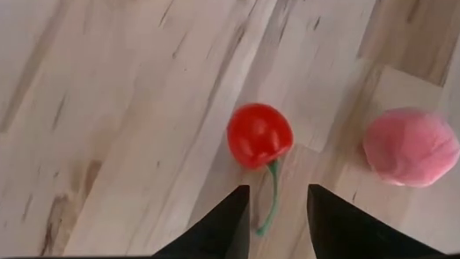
> Suppose a robot must pull the pink fruit at pixel (411, 143), not push it, so it lines up with the image centre. Which side of the pink fruit at pixel (411, 143) should the gripper hold, right or left?
left
> Which of the gripper's sides, left or right, faces away from the pink fruit at pixel (411, 143) from the wrist camera's view?
left
